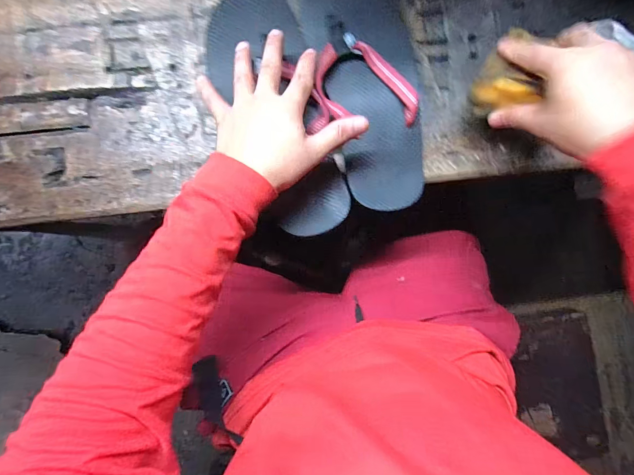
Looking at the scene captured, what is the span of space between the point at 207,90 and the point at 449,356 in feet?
1.240

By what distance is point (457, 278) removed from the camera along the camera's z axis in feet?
1.501

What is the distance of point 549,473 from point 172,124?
1.517 ft

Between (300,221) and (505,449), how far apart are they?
0.264 m

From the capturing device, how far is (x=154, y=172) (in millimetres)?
393

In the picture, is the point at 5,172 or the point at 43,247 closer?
the point at 5,172

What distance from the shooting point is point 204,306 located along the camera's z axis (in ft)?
0.914

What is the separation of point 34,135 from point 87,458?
13.57 inches

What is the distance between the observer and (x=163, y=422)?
0.265 m

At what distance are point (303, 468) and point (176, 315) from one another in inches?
5.82

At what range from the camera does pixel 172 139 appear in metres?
0.393

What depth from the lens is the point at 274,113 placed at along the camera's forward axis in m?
0.305

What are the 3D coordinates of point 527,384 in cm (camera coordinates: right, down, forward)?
(35.4, 24.6, 54.3)

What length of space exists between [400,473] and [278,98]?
31.3 centimetres

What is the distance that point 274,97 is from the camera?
0.311 m

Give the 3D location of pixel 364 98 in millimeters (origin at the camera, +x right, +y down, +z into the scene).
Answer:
(52, -149, 353)

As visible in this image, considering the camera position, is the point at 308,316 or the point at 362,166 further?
the point at 308,316

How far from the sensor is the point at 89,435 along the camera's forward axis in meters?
0.228

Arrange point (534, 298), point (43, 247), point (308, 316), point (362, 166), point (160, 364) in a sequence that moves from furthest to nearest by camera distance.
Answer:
point (534, 298)
point (43, 247)
point (308, 316)
point (362, 166)
point (160, 364)

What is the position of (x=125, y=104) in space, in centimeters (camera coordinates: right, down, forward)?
(-21.2, -15.0, 39.2)

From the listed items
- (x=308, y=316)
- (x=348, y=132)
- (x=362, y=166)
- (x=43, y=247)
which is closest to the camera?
(x=348, y=132)

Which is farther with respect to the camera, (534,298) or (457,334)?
(534,298)

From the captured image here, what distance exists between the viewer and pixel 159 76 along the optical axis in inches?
15.33
